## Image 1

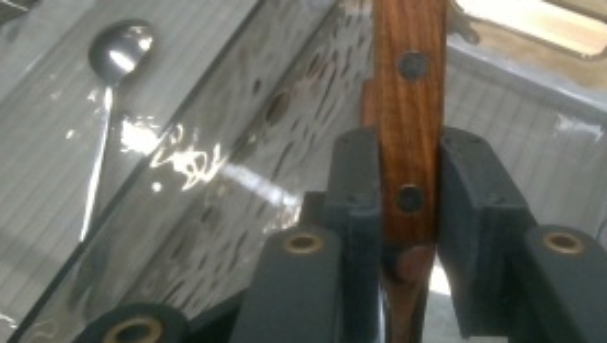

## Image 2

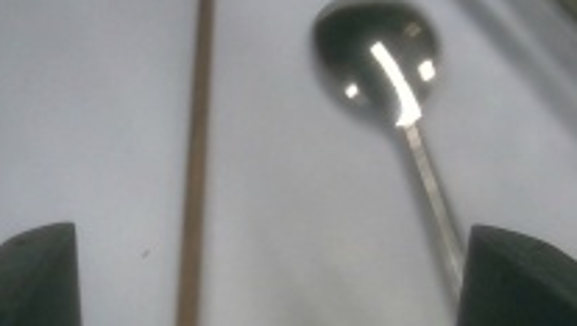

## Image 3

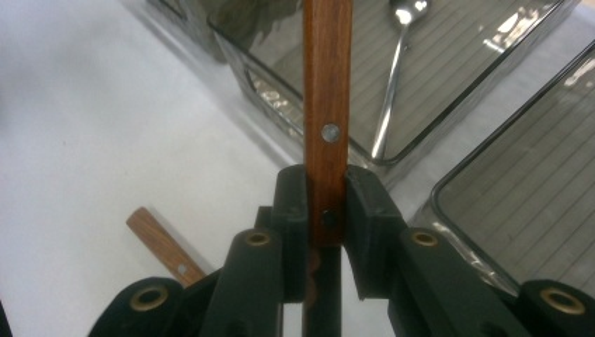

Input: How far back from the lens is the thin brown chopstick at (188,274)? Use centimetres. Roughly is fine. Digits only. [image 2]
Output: 17
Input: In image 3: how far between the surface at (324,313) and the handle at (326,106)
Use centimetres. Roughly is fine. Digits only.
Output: 6
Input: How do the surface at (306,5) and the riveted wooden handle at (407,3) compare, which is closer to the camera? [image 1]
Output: riveted wooden handle at (407,3)
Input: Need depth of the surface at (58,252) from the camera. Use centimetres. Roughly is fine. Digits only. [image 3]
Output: 23
